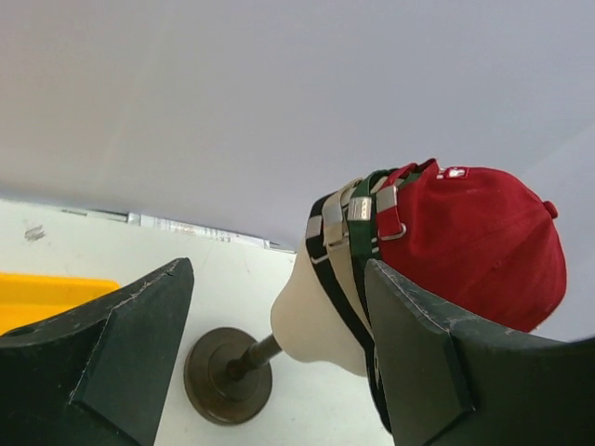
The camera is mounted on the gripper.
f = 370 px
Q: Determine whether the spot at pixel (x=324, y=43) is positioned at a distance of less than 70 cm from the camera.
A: Yes.
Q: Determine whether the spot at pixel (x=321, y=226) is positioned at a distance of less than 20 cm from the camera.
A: No.
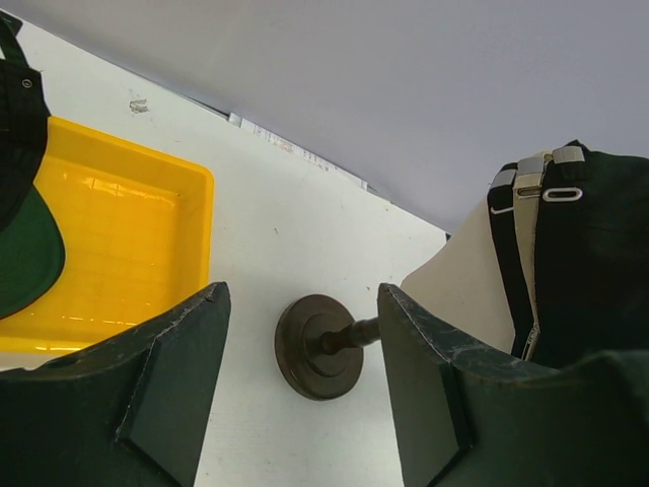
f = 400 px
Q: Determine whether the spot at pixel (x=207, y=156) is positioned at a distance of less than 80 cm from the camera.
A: Yes.
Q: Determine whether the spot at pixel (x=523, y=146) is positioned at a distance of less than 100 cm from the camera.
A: Yes.
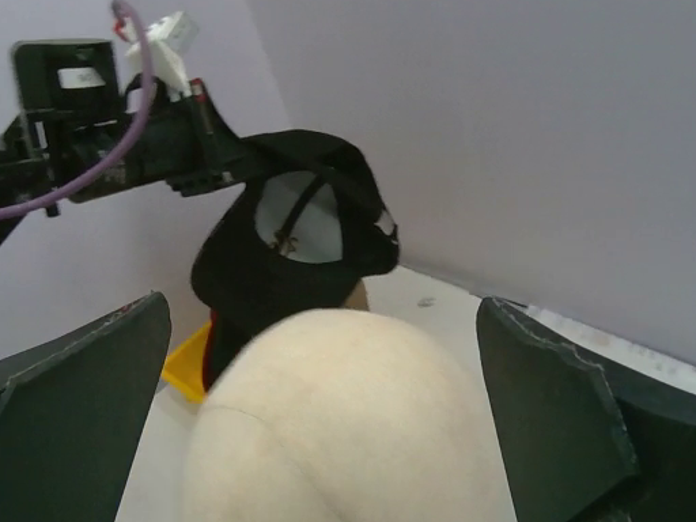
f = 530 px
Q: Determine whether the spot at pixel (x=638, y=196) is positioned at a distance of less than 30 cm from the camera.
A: No.
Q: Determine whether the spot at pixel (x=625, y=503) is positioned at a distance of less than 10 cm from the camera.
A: Yes.
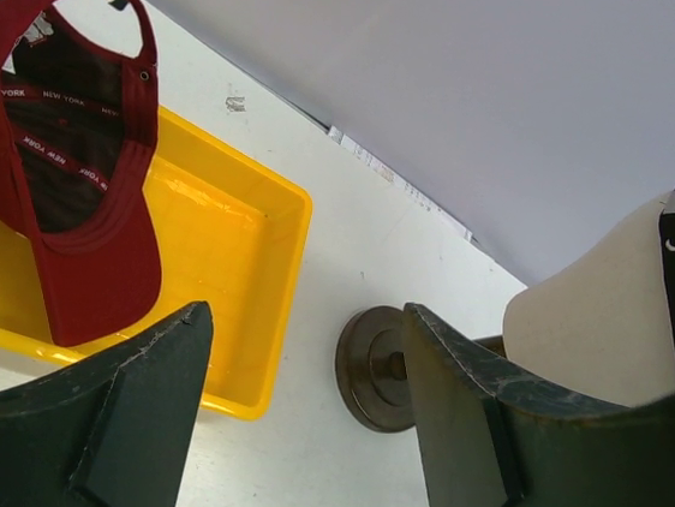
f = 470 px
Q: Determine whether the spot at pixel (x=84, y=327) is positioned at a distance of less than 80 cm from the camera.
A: Yes.
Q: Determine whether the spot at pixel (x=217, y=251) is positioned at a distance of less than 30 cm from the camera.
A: No.
